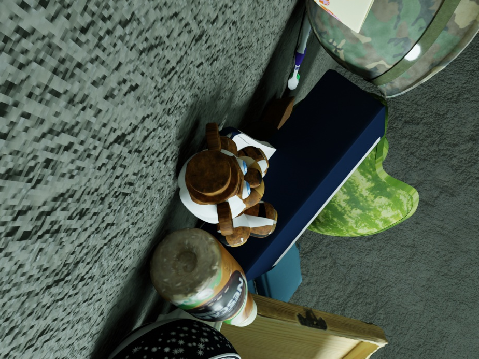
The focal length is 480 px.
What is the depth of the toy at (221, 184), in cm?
34.8
